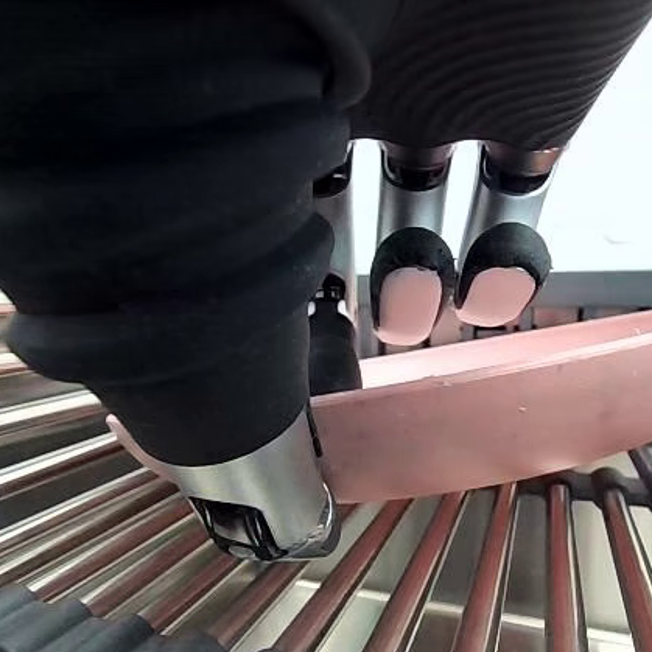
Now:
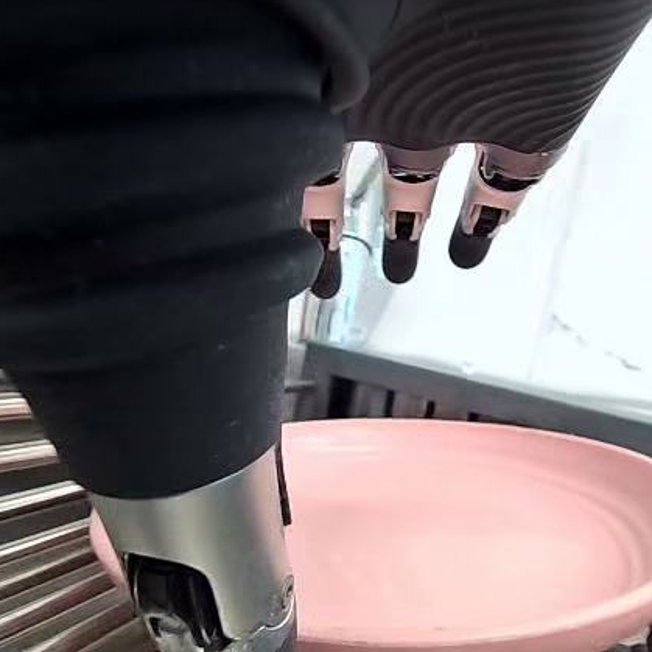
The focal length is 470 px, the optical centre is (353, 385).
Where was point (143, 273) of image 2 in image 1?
on the gripper
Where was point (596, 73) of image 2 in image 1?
on the gripper
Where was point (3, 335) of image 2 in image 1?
on the gripper
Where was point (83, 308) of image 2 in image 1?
on the gripper
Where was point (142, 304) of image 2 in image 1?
on the gripper
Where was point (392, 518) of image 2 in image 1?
hidden
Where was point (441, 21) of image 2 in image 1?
on the gripper
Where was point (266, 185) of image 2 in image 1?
on the gripper
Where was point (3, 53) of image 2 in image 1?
on the gripper
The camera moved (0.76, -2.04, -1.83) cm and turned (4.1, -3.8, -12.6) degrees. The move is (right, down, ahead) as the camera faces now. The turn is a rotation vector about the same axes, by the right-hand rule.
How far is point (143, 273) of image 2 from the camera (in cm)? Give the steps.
Match in image 1: it moves with the camera, so can't triangulate
Estimated depth ≈ 4.2 cm
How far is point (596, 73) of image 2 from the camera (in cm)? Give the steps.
Match in image 1: it moves with the camera, so can't triangulate
Estimated depth ≈ 7.0 cm
